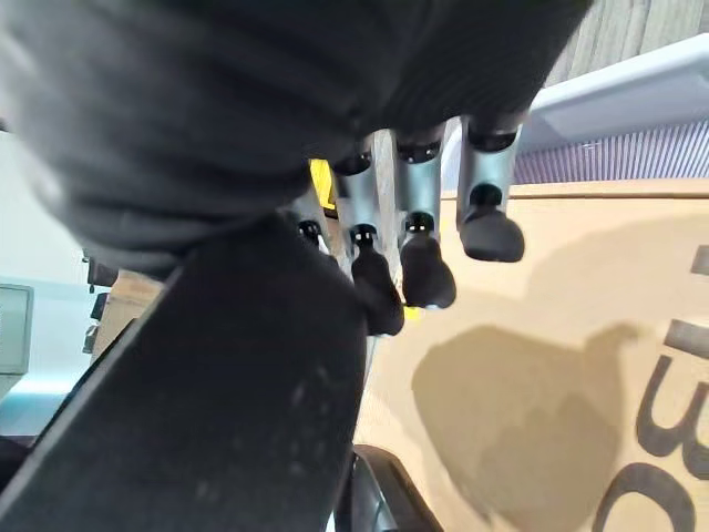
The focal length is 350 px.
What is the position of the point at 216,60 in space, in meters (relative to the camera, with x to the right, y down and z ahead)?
(-0.016, -0.029, 0.046)

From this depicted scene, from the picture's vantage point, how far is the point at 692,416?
0.17 metres

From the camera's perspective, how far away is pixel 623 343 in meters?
0.19

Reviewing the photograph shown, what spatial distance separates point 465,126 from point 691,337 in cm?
16.4

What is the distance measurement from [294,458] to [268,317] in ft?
0.09

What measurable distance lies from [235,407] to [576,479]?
0.759 feet

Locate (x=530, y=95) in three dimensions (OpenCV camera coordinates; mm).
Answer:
(46, -45, 84)

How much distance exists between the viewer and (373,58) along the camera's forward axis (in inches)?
2.26

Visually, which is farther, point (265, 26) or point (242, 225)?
point (242, 225)

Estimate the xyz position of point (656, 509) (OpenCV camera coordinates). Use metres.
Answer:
(0.159, 0.113, 0.171)

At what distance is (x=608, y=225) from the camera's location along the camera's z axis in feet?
0.68

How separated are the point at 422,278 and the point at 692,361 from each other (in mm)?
158

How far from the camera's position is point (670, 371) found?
174 mm

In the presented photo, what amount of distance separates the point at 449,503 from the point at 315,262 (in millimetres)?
269

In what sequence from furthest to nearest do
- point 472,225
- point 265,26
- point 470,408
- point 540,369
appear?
point 470,408
point 540,369
point 472,225
point 265,26

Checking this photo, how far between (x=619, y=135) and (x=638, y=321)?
217 mm

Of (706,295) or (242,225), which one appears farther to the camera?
(706,295)

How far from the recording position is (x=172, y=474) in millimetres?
56

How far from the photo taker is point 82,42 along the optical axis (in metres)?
0.04

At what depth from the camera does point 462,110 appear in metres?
0.08

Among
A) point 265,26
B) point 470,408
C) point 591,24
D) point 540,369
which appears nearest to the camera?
point 265,26

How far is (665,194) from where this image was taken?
0.605 ft

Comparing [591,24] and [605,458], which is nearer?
[605,458]
